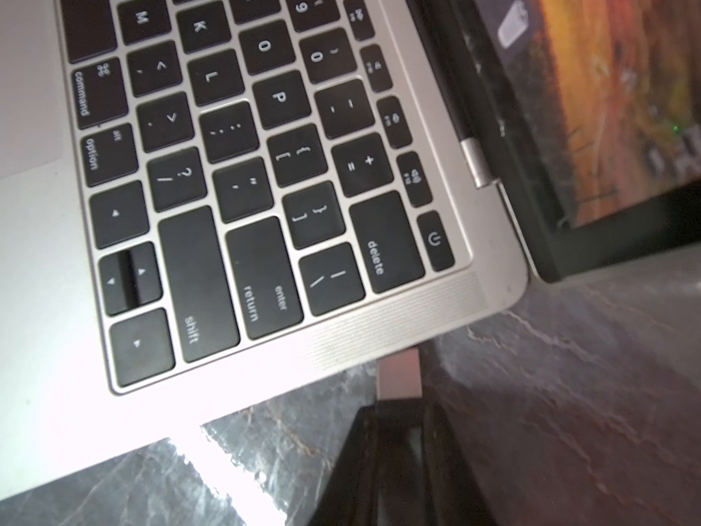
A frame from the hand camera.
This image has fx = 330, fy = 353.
Looking at the picture, what's the actual width of the wireless mouse receiver?
12 mm

Guess how far the wireless mouse receiver is from the lens.
95 mm

